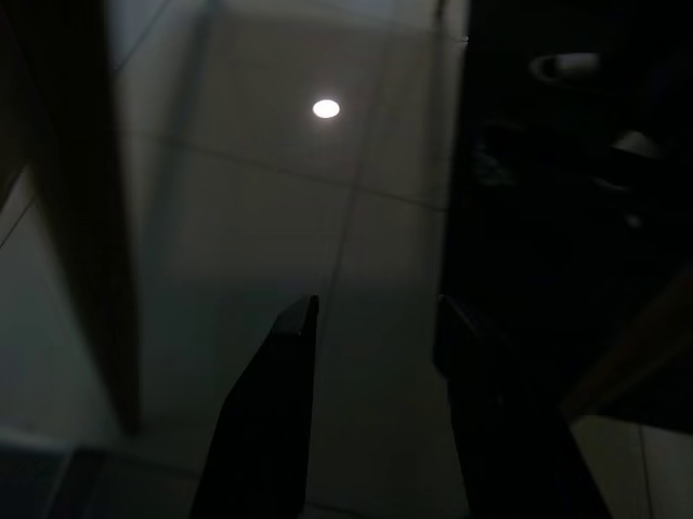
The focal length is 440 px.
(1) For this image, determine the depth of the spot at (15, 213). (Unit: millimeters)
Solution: That's 783 millimetres.
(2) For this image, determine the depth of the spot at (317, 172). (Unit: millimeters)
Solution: It's about 933 millimetres away.
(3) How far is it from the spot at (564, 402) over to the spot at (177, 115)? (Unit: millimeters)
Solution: My estimate is 912 millimetres.
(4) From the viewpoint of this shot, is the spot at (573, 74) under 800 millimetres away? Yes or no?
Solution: No
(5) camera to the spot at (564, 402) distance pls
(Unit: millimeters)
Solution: That's 652 millimetres.
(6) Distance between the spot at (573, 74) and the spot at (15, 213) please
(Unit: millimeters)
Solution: About 1287 millimetres.
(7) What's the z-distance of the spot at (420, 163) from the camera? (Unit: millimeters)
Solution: About 979 millimetres.
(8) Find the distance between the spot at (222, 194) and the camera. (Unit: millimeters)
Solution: Roughly 877 millimetres from the viewpoint.
